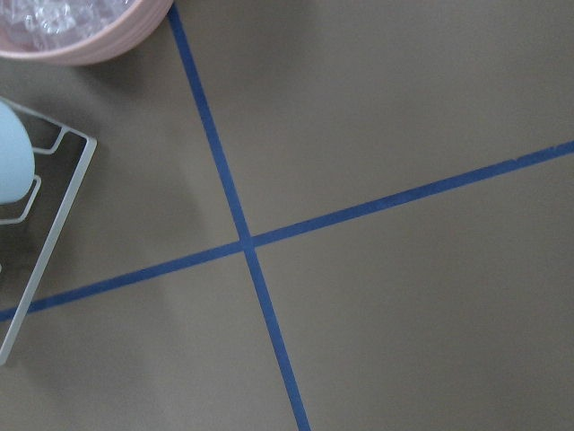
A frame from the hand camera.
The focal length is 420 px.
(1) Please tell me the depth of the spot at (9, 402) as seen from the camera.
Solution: 37.6 cm.
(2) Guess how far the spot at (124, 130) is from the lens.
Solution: 36.3 cm.
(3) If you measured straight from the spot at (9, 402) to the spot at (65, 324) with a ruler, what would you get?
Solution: 9.1 cm.
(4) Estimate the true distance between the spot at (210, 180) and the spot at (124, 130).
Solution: 8.7 cm.
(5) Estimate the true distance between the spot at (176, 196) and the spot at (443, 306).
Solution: 24.7 cm.
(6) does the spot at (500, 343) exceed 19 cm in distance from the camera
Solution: Yes.
